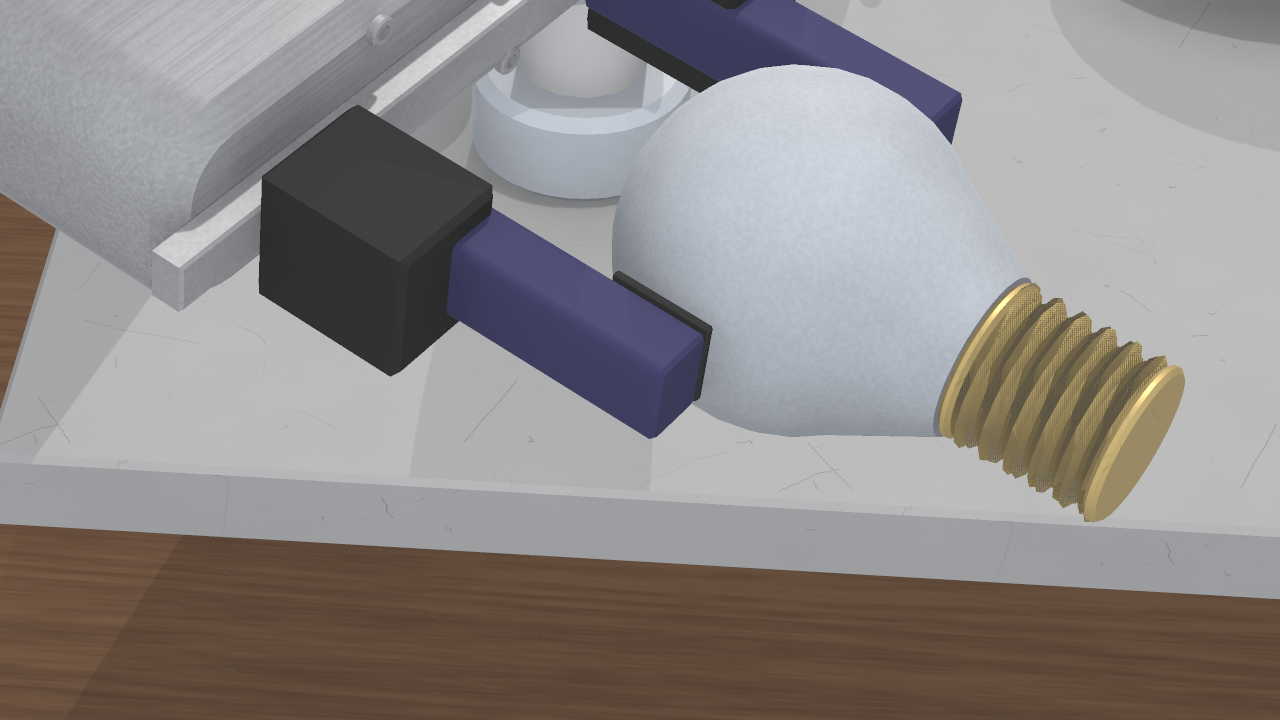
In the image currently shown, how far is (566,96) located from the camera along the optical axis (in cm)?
109.1

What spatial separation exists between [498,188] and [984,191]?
0.552ft

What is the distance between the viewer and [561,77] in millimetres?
1087

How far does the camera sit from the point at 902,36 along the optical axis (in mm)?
1188

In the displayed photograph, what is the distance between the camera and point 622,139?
1.09 meters

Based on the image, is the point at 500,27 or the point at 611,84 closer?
the point at 500,27

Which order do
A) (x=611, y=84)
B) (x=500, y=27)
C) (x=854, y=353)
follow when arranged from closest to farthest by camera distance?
1. (x=854, y=353)
2. (x=500, y=27)
3. (x=611, y=84)

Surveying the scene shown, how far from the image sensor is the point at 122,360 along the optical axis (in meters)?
1.03

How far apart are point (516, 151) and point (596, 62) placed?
4.2cm

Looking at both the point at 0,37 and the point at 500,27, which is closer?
the point at 0,37

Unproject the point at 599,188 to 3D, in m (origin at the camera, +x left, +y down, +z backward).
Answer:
(0.014, -0.058, -1.096)

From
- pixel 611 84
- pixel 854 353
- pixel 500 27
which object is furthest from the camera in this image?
pixel 611 84

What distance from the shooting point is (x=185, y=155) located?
0.45 m

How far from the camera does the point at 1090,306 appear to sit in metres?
1.07

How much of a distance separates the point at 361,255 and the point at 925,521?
1.846 feet

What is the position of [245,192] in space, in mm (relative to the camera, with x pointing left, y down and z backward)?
(56, -24, -459)

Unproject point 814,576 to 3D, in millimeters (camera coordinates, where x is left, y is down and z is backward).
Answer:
(-115, 143, -2130)

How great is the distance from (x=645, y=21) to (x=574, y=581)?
162.6 centimetres

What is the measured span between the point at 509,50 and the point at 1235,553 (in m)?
0.55

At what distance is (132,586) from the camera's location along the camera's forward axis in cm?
210.0

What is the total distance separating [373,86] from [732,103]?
0.06 m

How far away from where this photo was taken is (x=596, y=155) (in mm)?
1087

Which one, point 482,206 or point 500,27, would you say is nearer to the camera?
point 482,206
